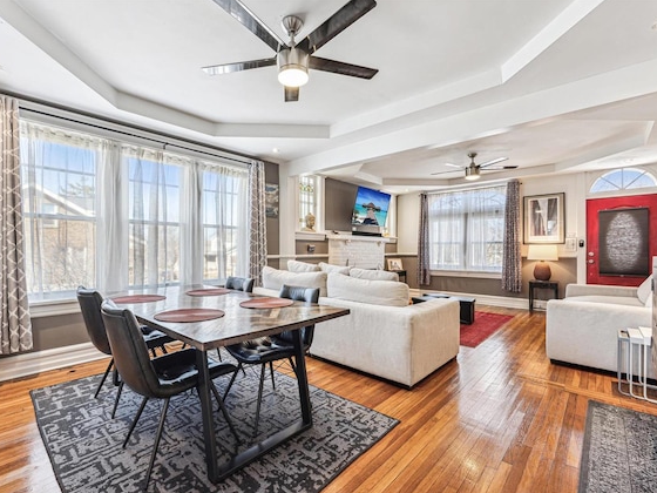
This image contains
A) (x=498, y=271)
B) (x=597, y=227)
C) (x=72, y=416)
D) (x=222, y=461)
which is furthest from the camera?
(x=498, y=271)

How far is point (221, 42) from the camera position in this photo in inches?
94.3

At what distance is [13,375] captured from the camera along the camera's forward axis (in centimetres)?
274

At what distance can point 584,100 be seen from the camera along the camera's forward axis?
274 centimetres

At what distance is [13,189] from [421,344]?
12.5ft

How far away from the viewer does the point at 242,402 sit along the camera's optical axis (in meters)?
2.41

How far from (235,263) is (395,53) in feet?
11.1

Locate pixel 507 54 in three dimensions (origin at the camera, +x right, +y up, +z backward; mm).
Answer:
(1424, 1536, -2619)

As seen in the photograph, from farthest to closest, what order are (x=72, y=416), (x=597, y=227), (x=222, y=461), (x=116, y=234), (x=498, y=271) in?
(x=498, y=271) → (x=597, y=227) → (x=116, y=234) → (x=72, y=416) → (x=222, y=461)

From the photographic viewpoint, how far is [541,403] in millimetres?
2498

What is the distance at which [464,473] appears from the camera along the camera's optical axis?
171 cm

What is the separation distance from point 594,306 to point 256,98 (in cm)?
383

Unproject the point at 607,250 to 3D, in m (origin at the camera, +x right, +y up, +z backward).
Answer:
(4.62, -0.07, -5.52)

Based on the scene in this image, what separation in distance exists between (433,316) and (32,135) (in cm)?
408

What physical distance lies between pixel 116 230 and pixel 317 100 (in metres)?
2.59

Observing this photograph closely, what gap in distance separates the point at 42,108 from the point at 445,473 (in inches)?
169

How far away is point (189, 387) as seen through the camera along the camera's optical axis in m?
1.63

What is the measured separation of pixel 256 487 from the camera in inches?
61.2

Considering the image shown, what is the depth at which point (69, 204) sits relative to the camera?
3125 millimetres

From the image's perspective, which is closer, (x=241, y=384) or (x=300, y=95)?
(x=241, y=384)

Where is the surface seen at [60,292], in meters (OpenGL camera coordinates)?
(-2.69, -0.46, -3.08)

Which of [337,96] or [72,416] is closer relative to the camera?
[72,416]

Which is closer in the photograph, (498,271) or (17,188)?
(17,188)
